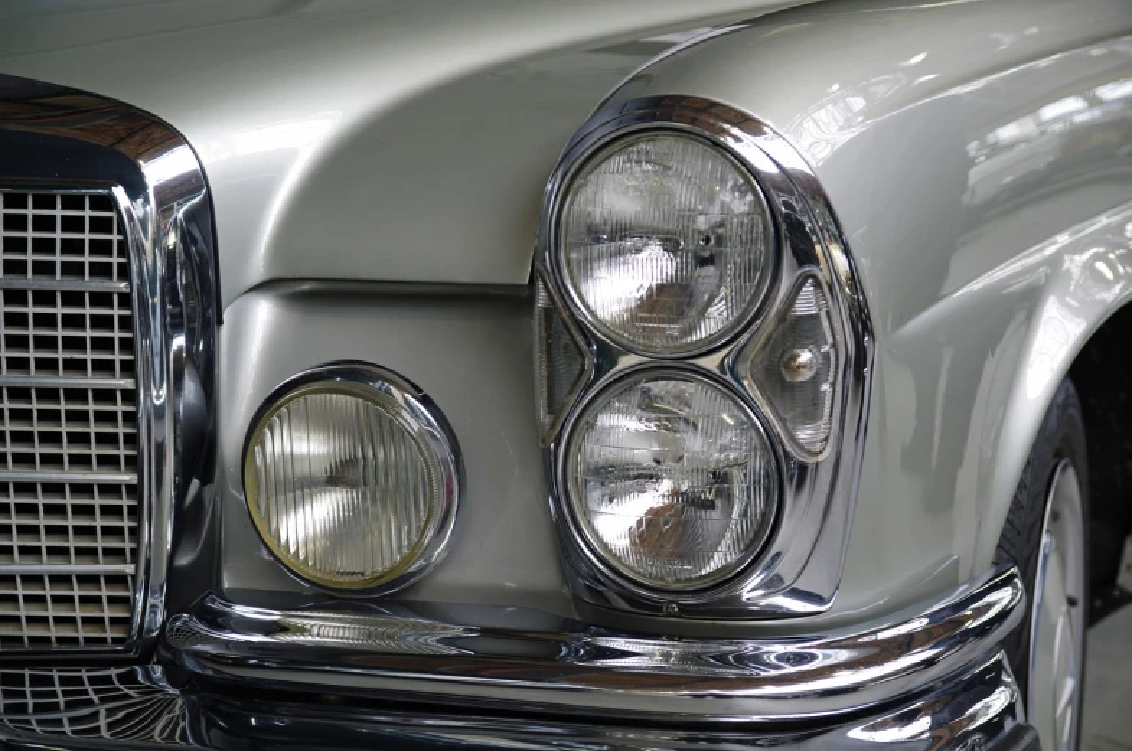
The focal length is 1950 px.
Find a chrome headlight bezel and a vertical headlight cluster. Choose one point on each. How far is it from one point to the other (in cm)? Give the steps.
Chrome headlight bezel: at (727, 361), depth ≈ 125.0 cm
Vertical headlight cluster: at (687, 362), depth ≈ 125.9 cm
Gap in the image plane ≈ 2.5 cm
Depth gap = 125.9 − 125.0 = 0.9 cm
Total distance = √(gap in the image plane² + depth gap²) = √(2.5² + 0.9²) = 2.7 cm
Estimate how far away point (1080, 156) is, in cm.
142.3
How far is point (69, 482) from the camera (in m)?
1.402
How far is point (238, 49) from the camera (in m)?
1.472
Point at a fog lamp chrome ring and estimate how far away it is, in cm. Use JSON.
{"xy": [354, 477], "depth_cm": 135.5}
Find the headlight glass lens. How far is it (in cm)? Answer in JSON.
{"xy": [666, 242], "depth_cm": 126.2}
